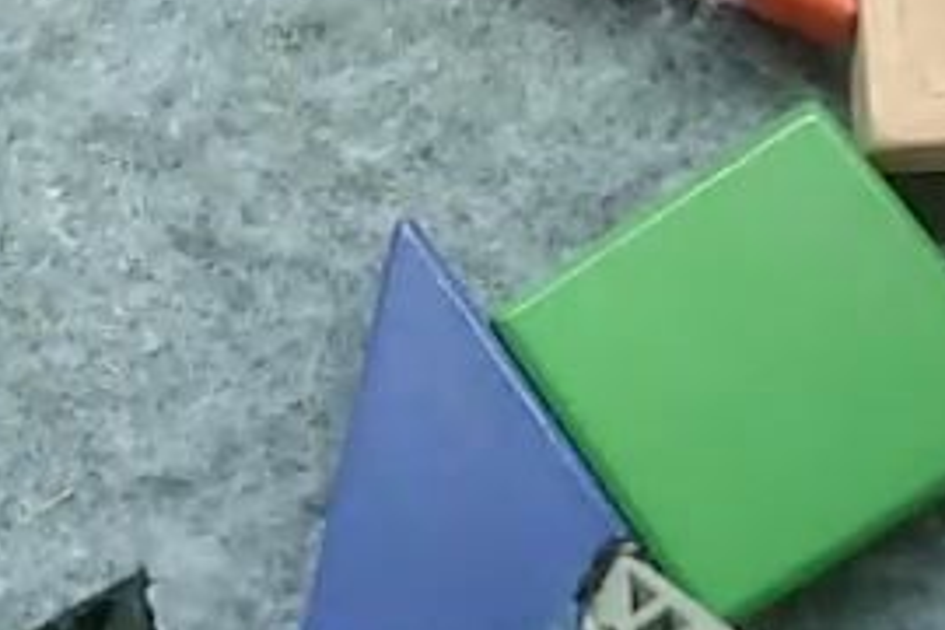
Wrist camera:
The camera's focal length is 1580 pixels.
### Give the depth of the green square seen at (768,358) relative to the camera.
137mm.

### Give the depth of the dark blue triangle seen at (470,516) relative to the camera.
141mm.

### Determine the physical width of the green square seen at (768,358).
34mm.

